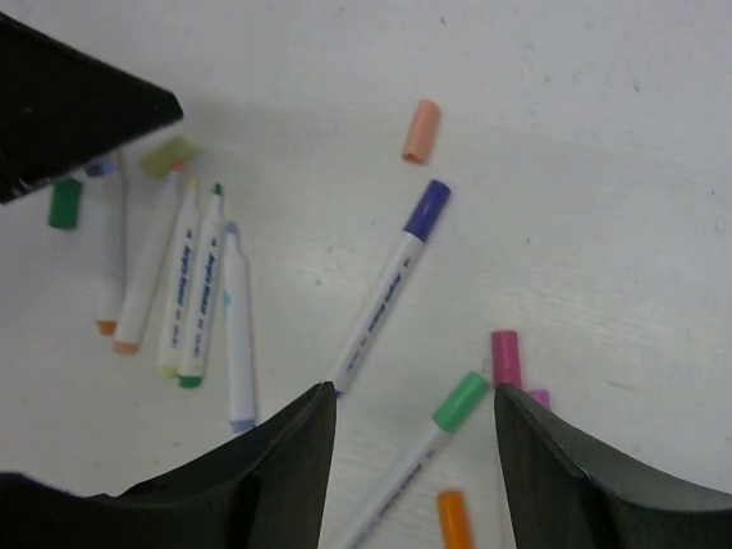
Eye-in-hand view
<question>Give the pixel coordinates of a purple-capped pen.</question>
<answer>(384, 284)</answer>
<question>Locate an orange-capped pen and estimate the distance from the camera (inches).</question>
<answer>(457, 538), 9.2 inches</answer>
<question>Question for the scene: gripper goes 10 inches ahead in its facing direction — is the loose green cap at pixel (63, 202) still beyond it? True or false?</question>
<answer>false</answer>
